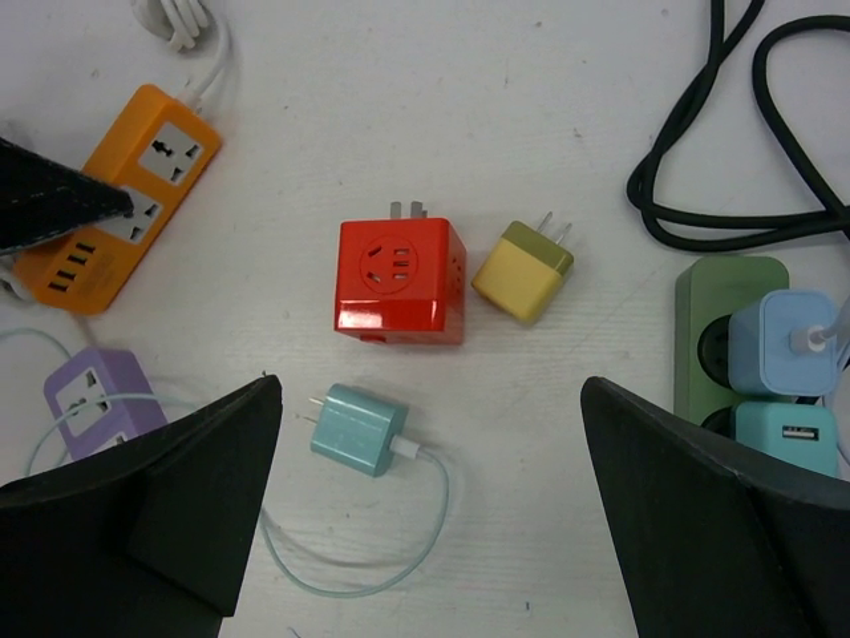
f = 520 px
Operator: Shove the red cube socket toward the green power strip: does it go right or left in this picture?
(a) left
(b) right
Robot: b
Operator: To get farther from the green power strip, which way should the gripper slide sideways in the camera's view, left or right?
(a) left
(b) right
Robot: a
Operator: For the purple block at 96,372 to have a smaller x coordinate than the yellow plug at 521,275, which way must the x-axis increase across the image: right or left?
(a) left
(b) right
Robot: b
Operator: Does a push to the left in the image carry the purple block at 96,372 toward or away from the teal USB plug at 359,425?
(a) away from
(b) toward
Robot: a
